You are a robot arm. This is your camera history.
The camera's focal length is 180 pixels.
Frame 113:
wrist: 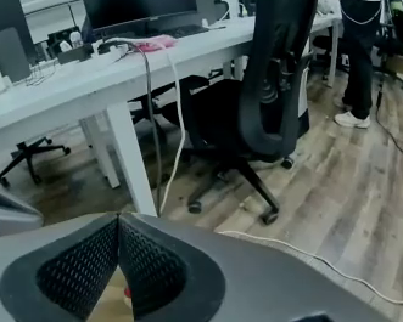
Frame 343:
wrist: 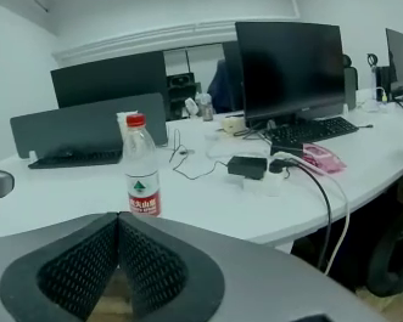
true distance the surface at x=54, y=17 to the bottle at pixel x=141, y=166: 3937 mm
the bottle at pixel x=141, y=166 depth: 297 mm
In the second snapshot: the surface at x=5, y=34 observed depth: 993 mm
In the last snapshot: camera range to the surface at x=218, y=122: 1227 mm
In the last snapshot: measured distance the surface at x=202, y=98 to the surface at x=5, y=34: 2497 mm
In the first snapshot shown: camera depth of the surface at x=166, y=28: 795 mm
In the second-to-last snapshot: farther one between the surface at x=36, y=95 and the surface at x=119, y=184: the surface at x=119, y=184
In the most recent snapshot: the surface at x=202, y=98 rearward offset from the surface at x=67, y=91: 545 mm
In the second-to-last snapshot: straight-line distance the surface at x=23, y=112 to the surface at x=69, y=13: 3691 mm
